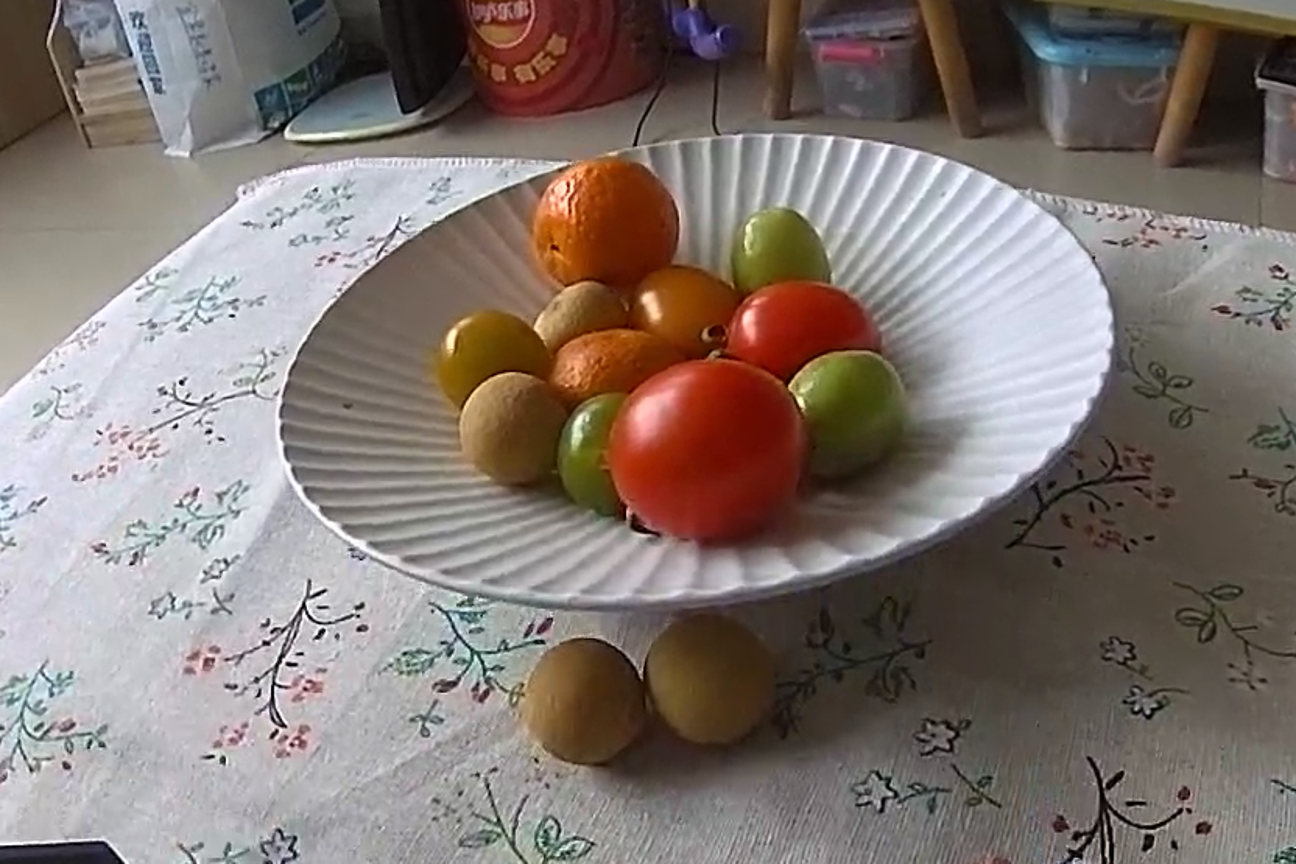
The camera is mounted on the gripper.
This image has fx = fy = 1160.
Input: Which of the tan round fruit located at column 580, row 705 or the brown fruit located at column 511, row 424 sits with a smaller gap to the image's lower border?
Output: the tan round fruit
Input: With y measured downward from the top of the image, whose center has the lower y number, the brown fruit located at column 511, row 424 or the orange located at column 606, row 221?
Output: the orange
